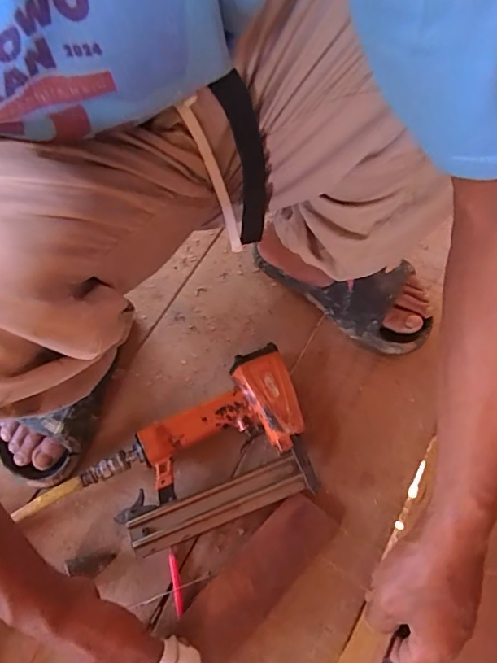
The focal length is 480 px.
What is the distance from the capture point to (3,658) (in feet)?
1.499

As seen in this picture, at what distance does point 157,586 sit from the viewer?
49.7cm

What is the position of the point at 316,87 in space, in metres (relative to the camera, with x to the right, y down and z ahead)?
(0.048, -0.172, 0.354)

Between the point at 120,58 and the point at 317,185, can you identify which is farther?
the point at 317,185

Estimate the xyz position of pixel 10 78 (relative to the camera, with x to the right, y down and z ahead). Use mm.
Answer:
(-101, -106, 207)

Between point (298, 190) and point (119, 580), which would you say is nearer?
point (298, 190)

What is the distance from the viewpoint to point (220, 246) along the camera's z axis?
2.351 feet

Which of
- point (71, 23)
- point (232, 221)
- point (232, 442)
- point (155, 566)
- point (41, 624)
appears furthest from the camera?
point (232, 442)

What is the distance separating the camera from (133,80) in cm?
23.3

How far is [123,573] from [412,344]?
0.429m

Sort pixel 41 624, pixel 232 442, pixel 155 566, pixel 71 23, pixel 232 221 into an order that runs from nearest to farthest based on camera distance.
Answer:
pixel 71 23, pixel 41 624, pixel 232 221, pixel 155 566, pixel 232 442

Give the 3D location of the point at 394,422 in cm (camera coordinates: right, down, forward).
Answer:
(17.6, 11.1, 58.1)

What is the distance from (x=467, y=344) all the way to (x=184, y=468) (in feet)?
1.207

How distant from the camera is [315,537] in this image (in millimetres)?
508

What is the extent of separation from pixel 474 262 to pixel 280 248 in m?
0.359

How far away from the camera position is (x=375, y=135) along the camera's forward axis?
350mm

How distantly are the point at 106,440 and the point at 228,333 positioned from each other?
209mm

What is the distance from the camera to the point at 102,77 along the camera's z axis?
0.733 feet

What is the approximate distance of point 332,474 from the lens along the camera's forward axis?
55.4cm

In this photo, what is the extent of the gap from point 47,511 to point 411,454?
431mm

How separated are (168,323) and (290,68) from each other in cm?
37.6

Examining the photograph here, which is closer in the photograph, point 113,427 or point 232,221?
point 232,221

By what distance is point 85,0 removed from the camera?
195 millimetres
